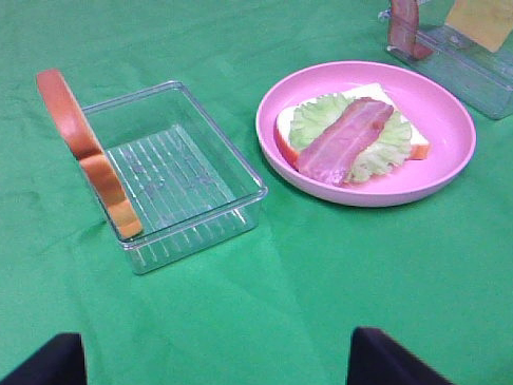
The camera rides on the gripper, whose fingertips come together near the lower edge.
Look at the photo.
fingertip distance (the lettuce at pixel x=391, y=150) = 0.423 meters
